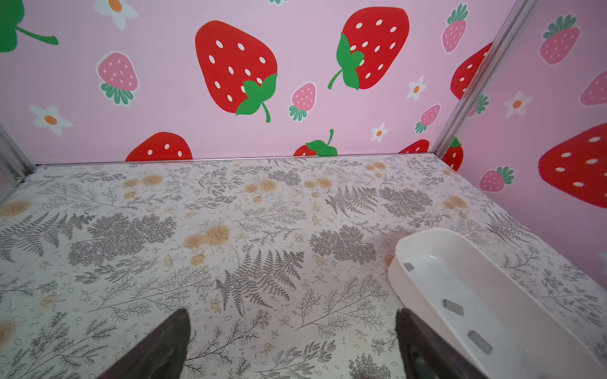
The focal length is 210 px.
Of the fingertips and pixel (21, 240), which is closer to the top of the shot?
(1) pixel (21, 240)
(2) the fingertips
1

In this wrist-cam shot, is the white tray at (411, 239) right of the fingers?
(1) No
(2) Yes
2

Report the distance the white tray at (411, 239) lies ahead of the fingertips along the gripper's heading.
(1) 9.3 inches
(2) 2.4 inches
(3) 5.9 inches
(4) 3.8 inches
1

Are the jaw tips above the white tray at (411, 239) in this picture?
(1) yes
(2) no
2

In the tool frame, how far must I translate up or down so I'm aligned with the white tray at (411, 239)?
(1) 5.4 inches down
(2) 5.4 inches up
1

